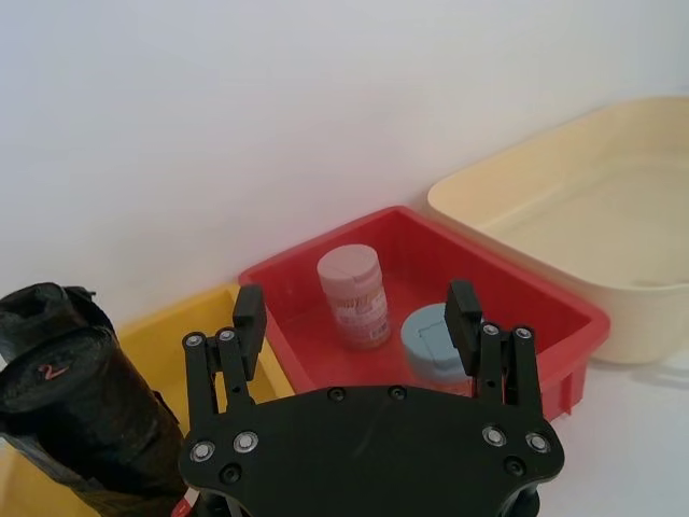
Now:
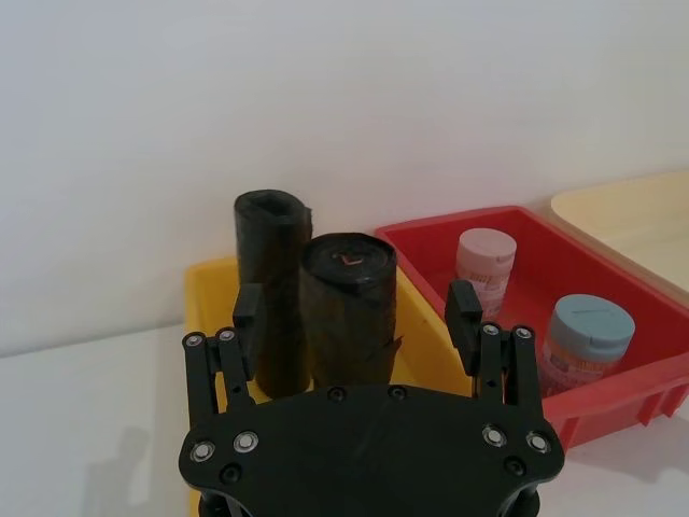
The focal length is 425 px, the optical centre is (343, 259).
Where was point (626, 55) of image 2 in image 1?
[461, 24]
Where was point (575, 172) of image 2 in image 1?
[452, 155]
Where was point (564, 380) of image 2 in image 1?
hidden
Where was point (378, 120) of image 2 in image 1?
[192, 161]
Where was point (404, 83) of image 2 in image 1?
[207, 116]
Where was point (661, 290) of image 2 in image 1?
[534, 271]
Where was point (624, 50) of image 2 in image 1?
[458, 19]
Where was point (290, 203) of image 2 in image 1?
[48, 297]
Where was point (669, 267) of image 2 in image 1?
[576, 228]
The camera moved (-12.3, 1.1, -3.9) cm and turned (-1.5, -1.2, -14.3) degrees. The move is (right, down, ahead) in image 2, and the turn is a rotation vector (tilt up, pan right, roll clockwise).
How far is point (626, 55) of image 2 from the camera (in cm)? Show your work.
Same point in image 1: (461, 24)
Lens distortion: small
Corrected for the turn = (461, 24) rotated by (1.5, 1.2, 14.3) degrees = (529, 46)
Shift in x = 529 - 626 = -97 px
Pixels from centre = 529 - 343 = 186 px
Depth = (focal length * move right - pixels from centre * move ahead) / shift = (425 * (-12.3) - 186 * (-3.9)) / (-97) = (-5227.5 - (-725.4)) / (-97) = -4502.1 / (-97) = 46.4 cm
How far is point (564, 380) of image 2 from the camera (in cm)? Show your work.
Same point in image 1: hidden, so can't triangulate
Estimated depth ~ 30.7 cm
